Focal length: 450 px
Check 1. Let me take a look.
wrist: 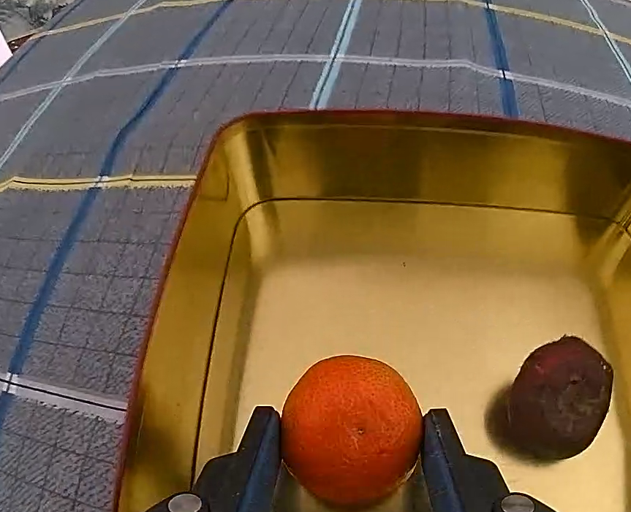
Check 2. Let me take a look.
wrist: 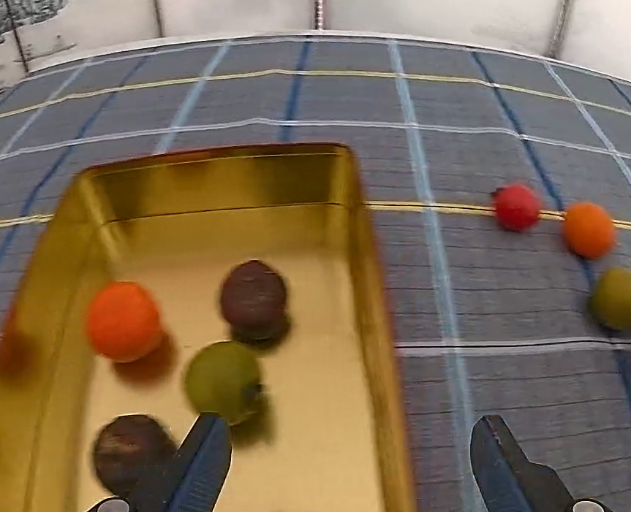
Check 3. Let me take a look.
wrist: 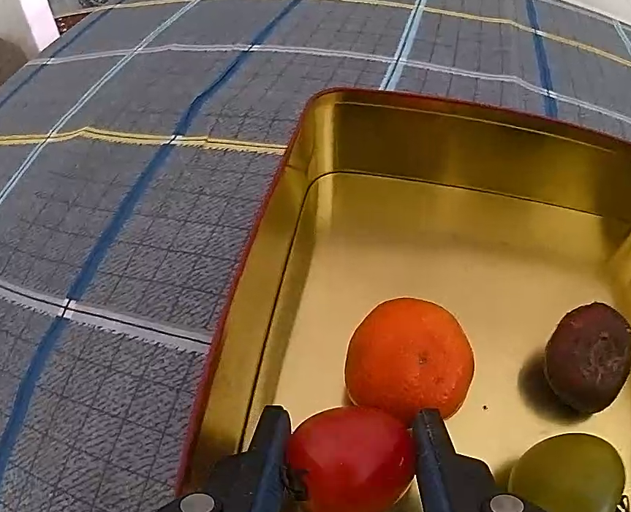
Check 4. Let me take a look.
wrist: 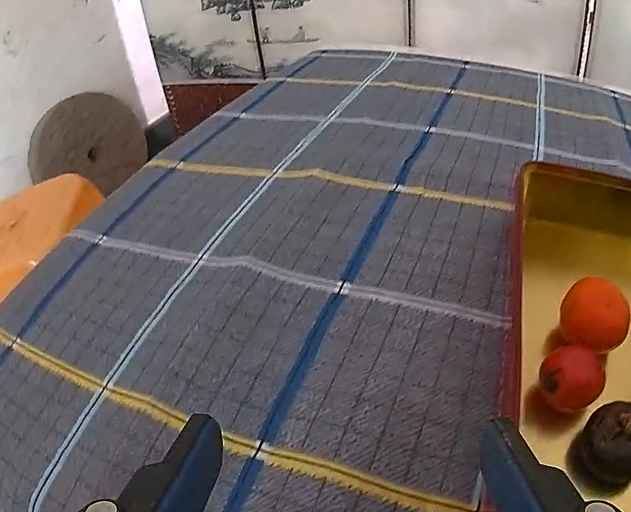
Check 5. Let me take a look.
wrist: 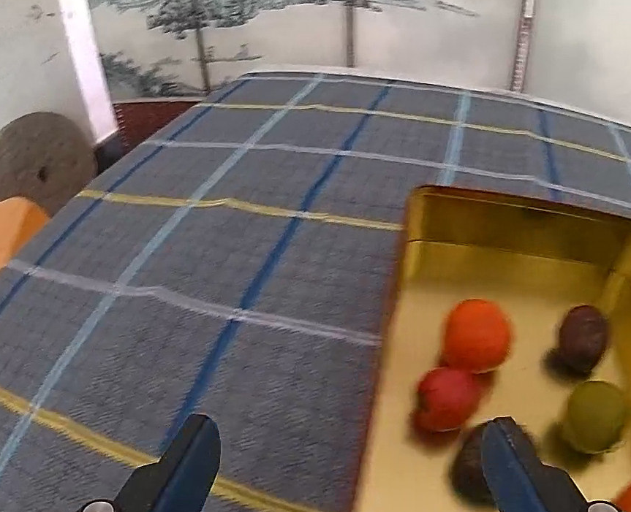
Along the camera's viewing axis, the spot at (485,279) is 28.9 cm out.
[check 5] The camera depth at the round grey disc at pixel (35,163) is 132.1 cm.
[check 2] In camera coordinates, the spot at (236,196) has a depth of 28.5 cm.
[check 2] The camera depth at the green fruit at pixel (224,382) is 17.6 cm.
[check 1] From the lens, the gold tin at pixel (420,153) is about 15.8 cm away.
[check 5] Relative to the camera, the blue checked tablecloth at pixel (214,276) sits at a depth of 30.8 cm.
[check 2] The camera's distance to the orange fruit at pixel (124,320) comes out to 19.9 cm.
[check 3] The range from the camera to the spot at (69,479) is 13.1 cm.
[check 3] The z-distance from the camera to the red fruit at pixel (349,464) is 9.7 cm.
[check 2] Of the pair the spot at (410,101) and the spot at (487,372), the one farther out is the spot at (410,101).
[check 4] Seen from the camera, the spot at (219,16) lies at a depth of 131.4 cm.
